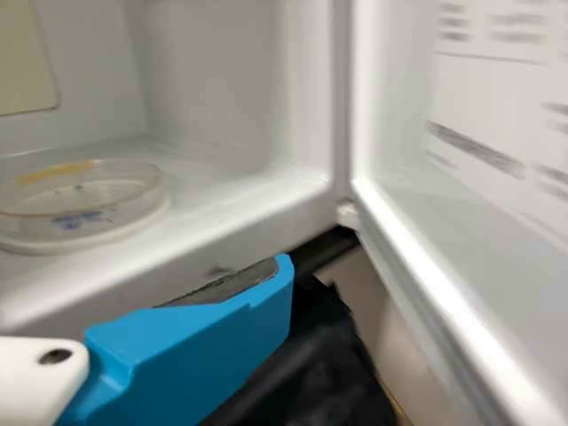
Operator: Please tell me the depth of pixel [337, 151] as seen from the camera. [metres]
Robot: Pixel [337, 151] sits about 0.262 m away.
